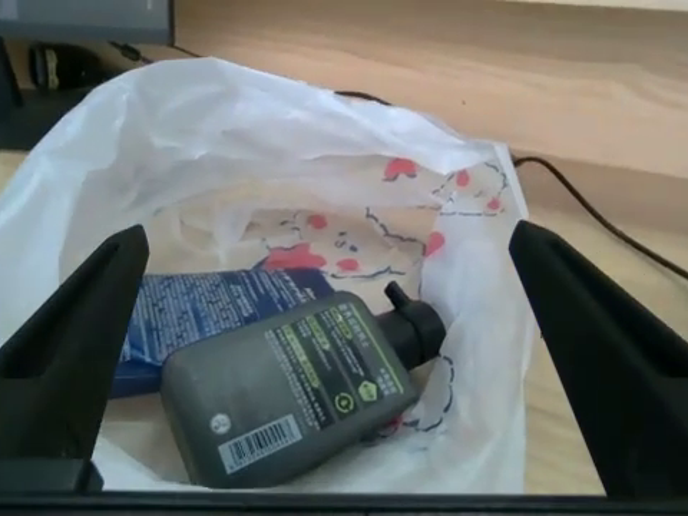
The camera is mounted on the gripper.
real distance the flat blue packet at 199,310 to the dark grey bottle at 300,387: 79 millimetres
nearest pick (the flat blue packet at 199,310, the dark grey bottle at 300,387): the dark grey bottle
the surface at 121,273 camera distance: 95 millimetres
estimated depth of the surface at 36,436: 63 millimetres
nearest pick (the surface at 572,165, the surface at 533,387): the surface at 533,387
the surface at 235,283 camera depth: 272 millimetres
